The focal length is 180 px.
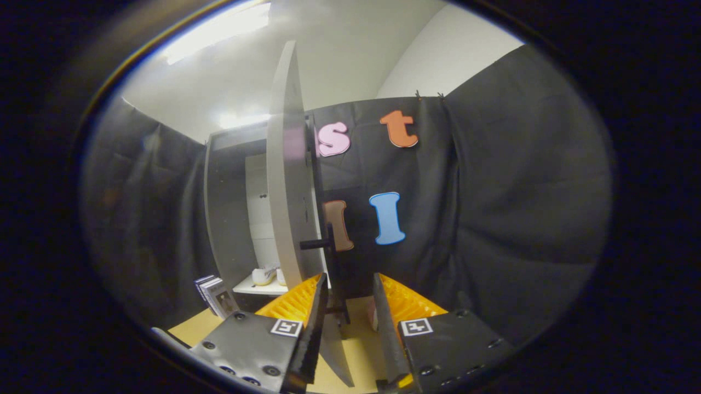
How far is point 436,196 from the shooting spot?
83.9cm

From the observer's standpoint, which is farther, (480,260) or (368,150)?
(368,150)

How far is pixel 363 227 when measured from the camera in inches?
37.41

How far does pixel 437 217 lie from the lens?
850mm

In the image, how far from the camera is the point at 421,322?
64 millimetres

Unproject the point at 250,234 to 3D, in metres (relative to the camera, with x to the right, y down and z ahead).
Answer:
(-0.478, 0.159, 0.708)

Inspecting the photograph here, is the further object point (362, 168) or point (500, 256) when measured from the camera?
point (362, 168)

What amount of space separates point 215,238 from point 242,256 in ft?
0.626

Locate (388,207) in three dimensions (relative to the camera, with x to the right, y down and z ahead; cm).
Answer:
(17.1, 1.9, 92.0)

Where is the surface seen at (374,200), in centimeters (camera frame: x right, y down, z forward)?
(9.7, -2.4, 93.0)

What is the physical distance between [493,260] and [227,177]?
121.0 cm

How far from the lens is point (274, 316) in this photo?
7.4cm

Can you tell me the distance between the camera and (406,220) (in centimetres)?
91.0

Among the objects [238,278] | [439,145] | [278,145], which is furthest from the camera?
[439,145]

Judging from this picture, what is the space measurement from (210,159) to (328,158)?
24.62 inches

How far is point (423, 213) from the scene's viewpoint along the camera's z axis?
873 millimetres

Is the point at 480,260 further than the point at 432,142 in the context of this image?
No

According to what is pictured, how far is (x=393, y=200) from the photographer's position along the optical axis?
91.2cm

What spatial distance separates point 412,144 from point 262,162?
30.15 inches

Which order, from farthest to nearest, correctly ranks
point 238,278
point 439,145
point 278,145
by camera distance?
1. point 439,145
2. point 238,278
3. point 278,145

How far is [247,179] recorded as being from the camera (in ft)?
2.412

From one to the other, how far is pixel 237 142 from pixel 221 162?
136 millimetres

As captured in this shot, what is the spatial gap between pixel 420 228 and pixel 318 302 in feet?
2.850
